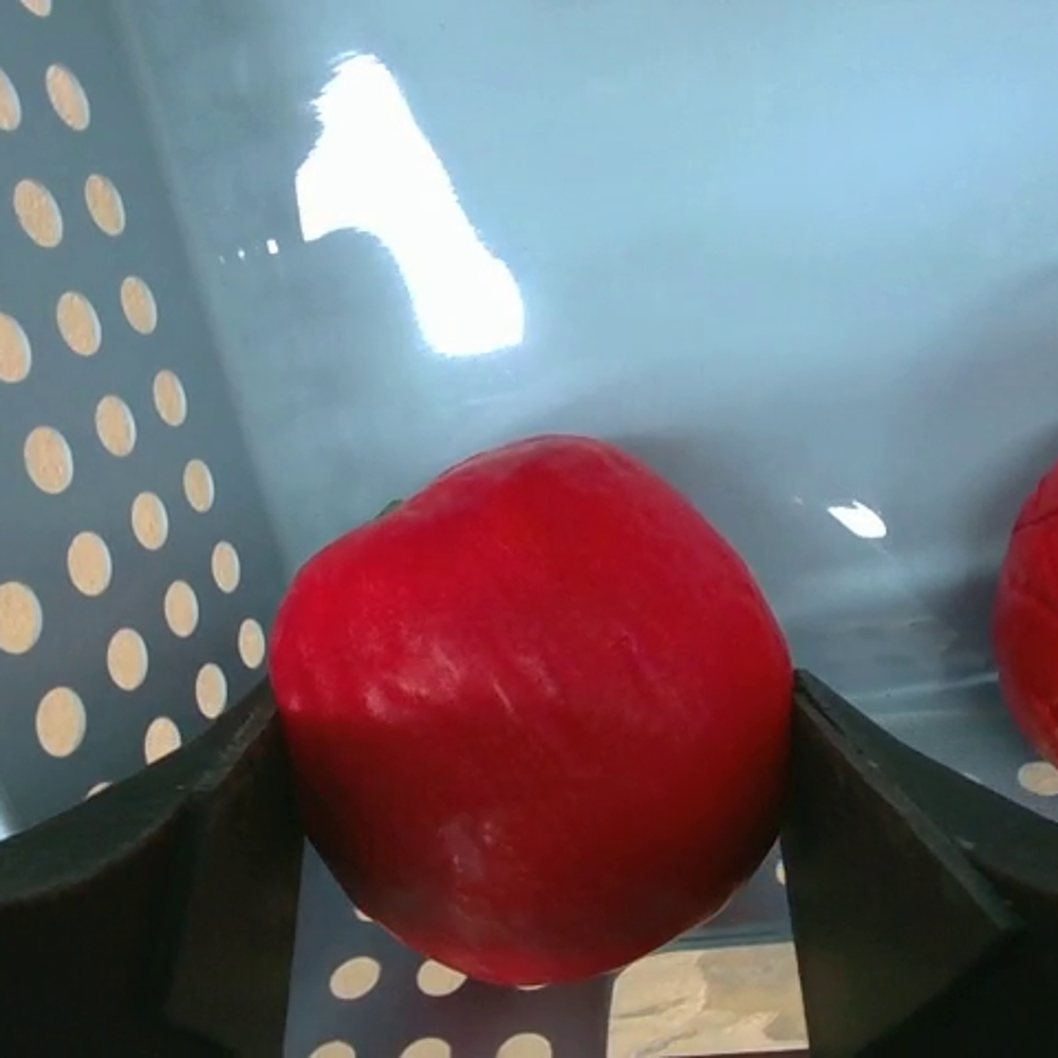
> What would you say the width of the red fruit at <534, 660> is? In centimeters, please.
6.5 cm
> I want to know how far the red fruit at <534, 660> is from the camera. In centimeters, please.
10.7 cm
